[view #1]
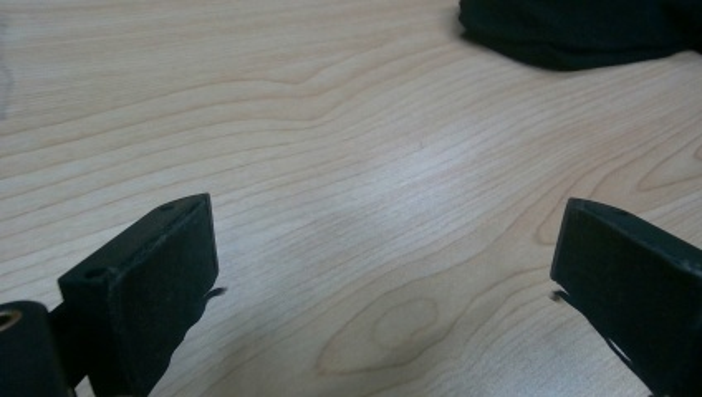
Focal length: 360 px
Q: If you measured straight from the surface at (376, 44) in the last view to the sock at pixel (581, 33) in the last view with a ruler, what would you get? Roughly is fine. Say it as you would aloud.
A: Thirteen centimetres.
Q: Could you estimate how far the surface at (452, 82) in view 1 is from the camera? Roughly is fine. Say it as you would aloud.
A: Nineteen centimetres.
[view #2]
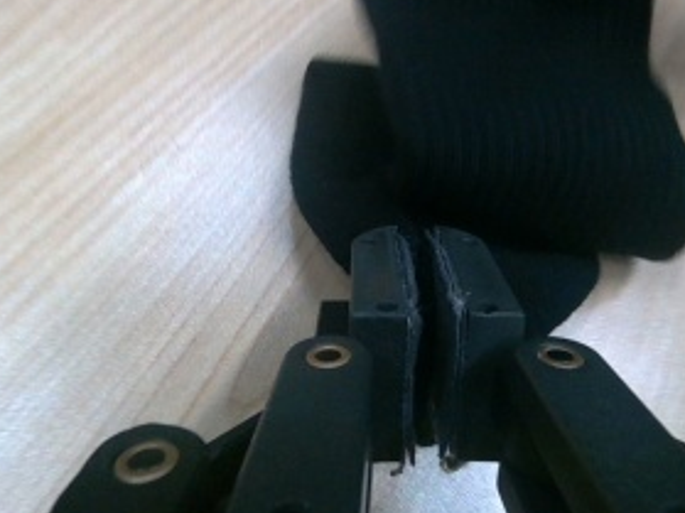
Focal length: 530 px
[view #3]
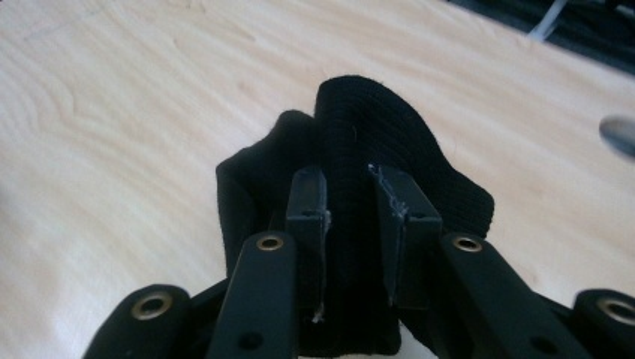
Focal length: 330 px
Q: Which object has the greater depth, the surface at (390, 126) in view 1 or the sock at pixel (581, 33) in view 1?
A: The sock at pixel (581, 33) in view 1.
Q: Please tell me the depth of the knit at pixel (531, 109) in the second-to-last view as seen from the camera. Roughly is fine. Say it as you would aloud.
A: Eleven centimetres.
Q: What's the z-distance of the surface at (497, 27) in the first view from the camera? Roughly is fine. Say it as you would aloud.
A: Twenty-one centimetres.
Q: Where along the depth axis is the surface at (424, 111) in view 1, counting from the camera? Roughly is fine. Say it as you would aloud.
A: Eighteen centimetres.
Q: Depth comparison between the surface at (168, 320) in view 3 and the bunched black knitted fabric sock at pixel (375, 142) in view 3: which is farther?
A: The bunched black knitted fabric sock at pixel (375, 142) in view 3.
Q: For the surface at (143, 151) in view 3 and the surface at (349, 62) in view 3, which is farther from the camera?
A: The surface at (349, 62) in view 3.
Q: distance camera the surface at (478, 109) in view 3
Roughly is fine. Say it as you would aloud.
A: Twenty-eight centimetres.
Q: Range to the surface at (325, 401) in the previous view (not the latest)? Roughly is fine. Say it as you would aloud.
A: Six centimetres.
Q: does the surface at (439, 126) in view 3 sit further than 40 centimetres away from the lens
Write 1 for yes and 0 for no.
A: 0
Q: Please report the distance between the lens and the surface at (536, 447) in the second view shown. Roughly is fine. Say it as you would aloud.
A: Seven centimetres.
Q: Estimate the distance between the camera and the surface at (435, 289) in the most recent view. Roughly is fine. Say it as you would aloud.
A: Seven centimetres.
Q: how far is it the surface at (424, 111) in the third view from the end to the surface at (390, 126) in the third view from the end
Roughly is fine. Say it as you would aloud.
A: Two centimetres.
